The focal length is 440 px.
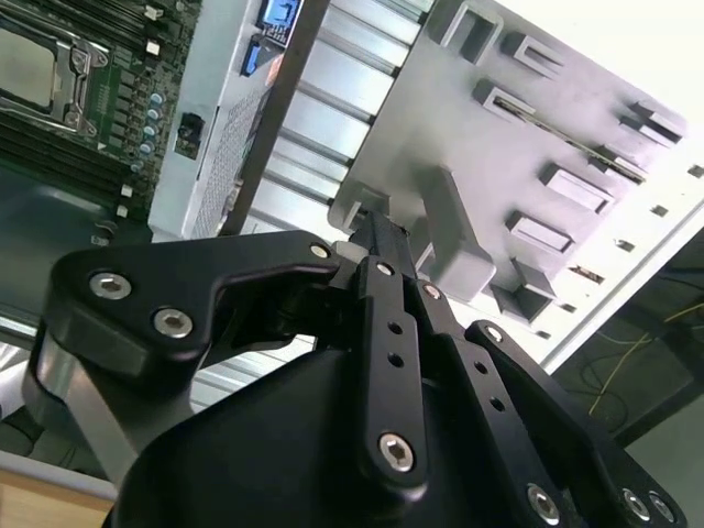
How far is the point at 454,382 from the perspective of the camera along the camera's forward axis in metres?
0.093

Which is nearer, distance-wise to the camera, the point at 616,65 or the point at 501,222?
the point at 616,65

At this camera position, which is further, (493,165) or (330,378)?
(493,165)

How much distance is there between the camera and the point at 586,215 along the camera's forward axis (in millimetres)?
370

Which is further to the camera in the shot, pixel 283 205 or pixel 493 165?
pixel 283 205

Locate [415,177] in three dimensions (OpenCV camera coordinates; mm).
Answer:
(53, -69, 360)

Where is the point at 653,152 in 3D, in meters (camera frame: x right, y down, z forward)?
(0.239, -0.086, 0.340)

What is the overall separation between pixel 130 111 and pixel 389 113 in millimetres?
197

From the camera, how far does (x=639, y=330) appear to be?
148.4 centimetres

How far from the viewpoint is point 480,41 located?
0.910 ft

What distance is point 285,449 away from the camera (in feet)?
0.215

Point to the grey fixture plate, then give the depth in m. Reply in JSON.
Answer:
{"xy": [474, 143], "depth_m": 0.343}

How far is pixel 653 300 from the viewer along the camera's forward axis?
1370 mm

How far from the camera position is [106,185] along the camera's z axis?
1.178ft

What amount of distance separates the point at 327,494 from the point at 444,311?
71mm

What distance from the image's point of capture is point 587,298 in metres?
0.428

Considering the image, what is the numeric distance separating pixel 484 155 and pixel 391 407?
1.024 ft

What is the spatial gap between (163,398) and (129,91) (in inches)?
12.29
